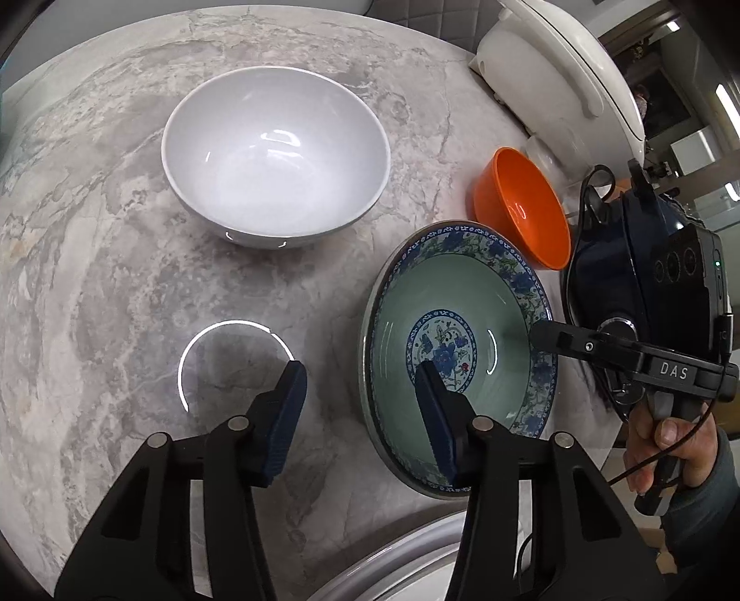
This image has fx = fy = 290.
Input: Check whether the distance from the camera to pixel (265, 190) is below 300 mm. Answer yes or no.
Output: yes
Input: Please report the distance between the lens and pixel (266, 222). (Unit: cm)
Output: approx. 14.4 cm
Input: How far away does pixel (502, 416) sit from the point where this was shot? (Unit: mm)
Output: approx. 158 mm
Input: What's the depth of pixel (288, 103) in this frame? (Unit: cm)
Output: approx. 12.9 cm
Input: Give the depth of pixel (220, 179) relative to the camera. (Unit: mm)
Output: approx. 138 mm
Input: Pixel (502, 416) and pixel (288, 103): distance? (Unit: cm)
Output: approx. 22.9 cm
